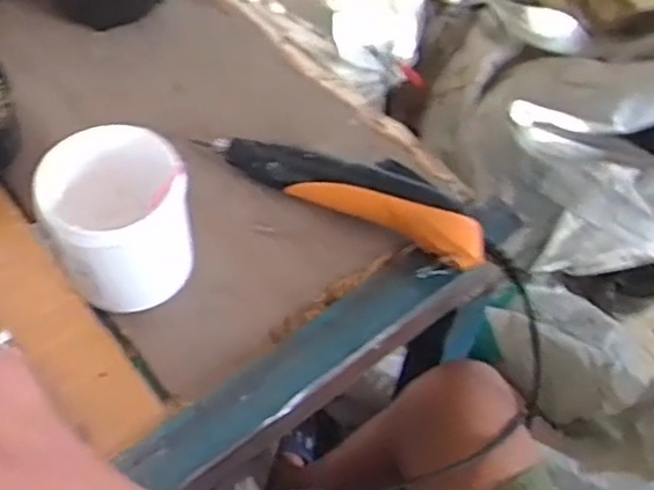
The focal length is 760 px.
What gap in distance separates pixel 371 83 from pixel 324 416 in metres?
0.729

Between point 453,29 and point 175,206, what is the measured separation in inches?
51.69

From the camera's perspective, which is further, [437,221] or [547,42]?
[547,42]

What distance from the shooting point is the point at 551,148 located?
54.88 inches

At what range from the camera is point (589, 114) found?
1.615m

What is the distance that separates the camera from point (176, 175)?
517mm

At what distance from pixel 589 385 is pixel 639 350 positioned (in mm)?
619

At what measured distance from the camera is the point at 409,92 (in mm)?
1651

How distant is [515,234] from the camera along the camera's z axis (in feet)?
2.156

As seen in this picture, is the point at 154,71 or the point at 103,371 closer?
the point at 103,371

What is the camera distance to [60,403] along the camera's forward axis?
50.4 centimetres

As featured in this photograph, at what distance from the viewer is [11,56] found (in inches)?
28.55

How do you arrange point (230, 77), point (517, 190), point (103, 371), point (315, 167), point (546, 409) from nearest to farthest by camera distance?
point (103, 371) → point (315, 167) → point (230, 77) → point (546, 409) → point (517, 190)

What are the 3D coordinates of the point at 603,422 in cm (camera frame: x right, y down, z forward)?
(37.1, 23.9, 106.3)

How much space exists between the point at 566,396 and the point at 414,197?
0.601m

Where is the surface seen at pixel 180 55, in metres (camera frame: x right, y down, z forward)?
(-0.143, -0.186, 0.737)

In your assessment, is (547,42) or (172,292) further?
(547,42)

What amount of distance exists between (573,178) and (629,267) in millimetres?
303

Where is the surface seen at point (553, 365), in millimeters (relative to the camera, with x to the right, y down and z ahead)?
(308, 165, 1070)

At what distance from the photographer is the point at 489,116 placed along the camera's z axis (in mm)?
1466

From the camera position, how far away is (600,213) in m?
1.377

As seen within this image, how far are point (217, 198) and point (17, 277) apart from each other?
6.62 inches

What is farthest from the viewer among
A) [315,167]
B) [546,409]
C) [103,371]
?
[546,409]
